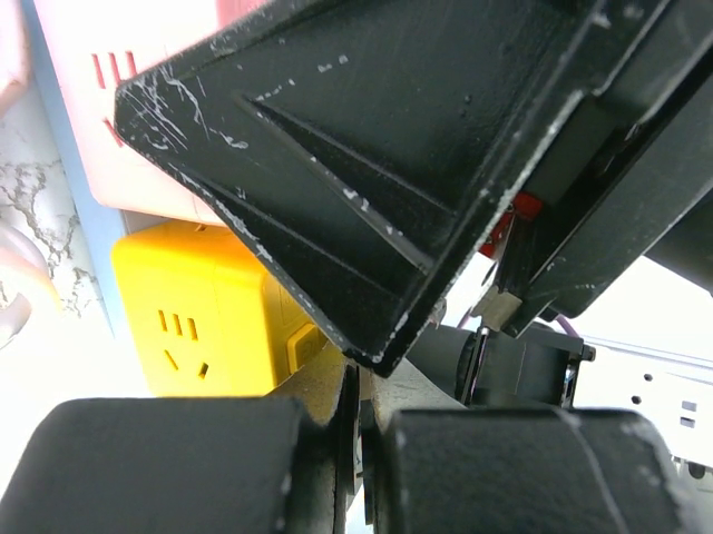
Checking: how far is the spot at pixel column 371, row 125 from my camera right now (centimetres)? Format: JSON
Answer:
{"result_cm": 6.9}
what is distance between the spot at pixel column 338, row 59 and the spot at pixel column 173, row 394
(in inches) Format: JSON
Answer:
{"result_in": 4.4}
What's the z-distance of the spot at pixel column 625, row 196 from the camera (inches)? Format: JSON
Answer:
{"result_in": 2.5}
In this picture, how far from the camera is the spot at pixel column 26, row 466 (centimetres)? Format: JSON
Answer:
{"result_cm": 3.1}
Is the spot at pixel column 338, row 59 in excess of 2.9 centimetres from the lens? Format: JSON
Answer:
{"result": true}
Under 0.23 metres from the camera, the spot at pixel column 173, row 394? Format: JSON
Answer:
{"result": true}
